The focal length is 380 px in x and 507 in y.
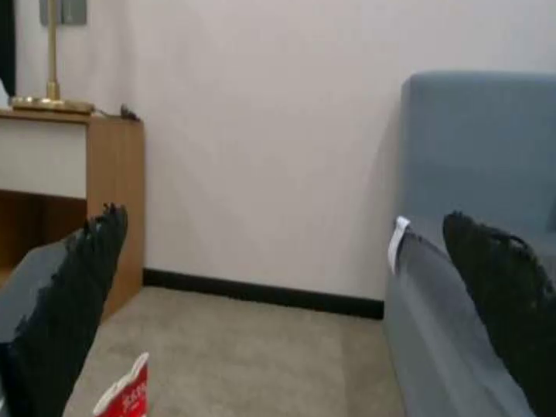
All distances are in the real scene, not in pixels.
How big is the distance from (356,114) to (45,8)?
43.14 inches

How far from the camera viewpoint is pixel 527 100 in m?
0.972

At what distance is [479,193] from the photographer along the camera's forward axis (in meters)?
0.988

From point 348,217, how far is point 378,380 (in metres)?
0.415

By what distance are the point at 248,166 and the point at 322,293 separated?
1.308 feet

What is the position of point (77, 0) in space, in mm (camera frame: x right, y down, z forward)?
(-690, -537, 1261)

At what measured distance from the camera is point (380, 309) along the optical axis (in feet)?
4.074

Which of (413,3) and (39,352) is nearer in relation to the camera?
(39,352)

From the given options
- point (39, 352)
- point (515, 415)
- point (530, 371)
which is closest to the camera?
point (39, 352)

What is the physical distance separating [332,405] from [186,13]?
98.9 cm

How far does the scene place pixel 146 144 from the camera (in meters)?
1.283

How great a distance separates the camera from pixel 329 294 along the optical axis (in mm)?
1260

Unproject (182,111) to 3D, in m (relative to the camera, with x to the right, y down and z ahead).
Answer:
(-0.322, -0.244, 1.255)

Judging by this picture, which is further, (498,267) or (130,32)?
(130,32)

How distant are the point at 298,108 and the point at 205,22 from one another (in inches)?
14.57

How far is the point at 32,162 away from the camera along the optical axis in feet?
3.179

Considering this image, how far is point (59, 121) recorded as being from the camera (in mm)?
944

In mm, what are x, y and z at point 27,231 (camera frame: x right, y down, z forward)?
(-848, 59, 1211)

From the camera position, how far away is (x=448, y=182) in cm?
100.5

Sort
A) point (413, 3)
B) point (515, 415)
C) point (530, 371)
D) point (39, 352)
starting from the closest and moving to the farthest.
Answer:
1. point (39, 352)
2. point (530, 371)
3. point (515, 415)
4. point (413, 3)

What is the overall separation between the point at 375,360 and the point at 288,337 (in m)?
0.239

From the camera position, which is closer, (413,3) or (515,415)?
(515,415)

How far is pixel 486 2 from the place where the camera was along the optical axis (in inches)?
44.07
